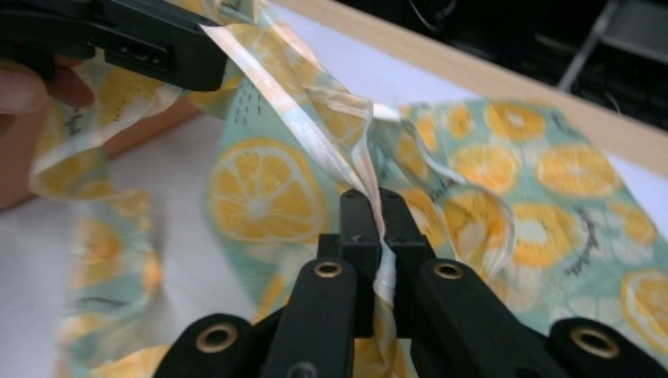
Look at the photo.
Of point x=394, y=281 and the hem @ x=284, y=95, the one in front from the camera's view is point x=394, y=281.
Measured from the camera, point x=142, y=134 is 280mm away.
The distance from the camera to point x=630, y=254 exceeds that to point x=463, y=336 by 143mm.
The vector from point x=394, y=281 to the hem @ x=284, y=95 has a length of 64mm.
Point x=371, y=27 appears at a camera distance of 448mm.
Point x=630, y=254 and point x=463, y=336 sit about 209mm from each other.
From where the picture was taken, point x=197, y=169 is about 275mm away.
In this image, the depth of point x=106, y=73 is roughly 156mm.
